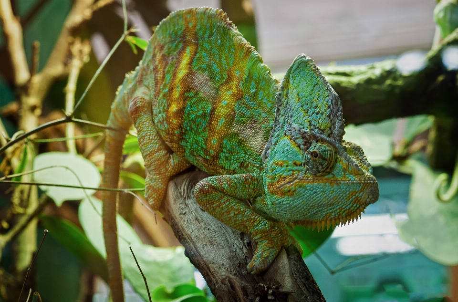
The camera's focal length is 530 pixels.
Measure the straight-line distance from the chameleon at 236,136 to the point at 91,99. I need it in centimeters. Around 18.2 centimetres.
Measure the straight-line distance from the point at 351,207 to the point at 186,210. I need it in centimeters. Around 9.9 centimetres.
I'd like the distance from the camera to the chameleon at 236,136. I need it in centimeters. Around 30.8 centimetres.
